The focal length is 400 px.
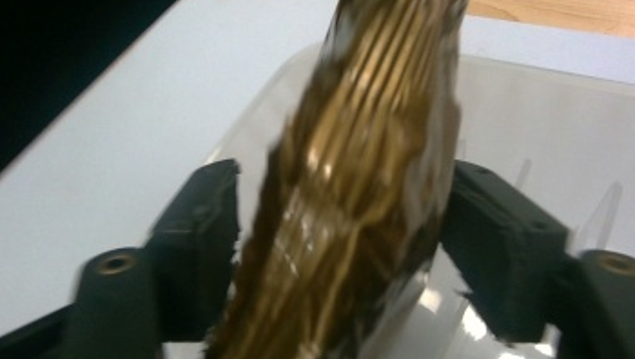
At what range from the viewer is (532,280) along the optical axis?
7.1cm

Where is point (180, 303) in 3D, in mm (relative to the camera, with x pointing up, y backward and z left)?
(-23, -72, 25)

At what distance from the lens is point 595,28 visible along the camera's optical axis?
0.840 feet

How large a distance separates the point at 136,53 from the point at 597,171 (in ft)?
1.253

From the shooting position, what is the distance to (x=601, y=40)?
236 millimetres

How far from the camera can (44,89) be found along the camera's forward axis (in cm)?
37.1

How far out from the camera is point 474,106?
14.7 centimetres

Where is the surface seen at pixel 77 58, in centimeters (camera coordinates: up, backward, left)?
(12.2, -38.4, 24.2)

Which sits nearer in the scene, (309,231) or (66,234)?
(309,231)

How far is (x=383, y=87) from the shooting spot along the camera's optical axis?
66 millimetres

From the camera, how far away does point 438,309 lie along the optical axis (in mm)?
184

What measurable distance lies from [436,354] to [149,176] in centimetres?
21.8

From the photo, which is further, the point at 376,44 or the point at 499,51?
the point at 499,51

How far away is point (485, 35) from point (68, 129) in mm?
347

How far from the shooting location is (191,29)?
37.0cm

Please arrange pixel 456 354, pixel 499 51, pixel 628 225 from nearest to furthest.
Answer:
pixel 628 225 → pixel 456 354 → pixel 499 51

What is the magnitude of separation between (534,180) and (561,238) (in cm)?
9.0

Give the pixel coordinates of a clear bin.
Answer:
[557, 104]
